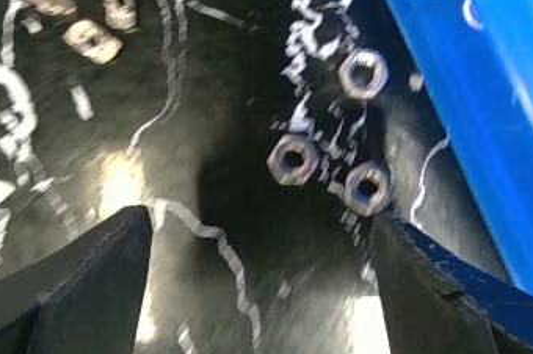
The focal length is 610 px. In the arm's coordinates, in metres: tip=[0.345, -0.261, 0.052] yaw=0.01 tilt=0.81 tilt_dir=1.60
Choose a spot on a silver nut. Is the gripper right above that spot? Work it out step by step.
Silver nut: at (292, 162)
Going straight down, the gripper lands at: (263, 206)
Offset right in the picture ≈ 0.008 m
Offset up in the picture ≈ 0.014 m
Picture right, in the arm's axes = (cos(yaw), sin(yaw)) = (cos(0.01), sin(0.01)) = (1.000, 0.010)
Picture up, in the arm's axes = (-sin(yaw), cos(yaw)) = (-0.010, 1.000)
Move = offset right * picture right + offset up * picture up = 0.008 * (1.000, 0.010) + 0.014 * (-0.010, 1.000) = (0.008, 0.014) m
Goal = tip + move = (0.345, -0.261) + (0.008, 0.014) = (0.353, -0.247) m
Distance to move = sqrt(0.008^2 + 0.014^2) = 0.016 m
Lined up (within 0.02 m)? 0.016 < 0.02, so yes
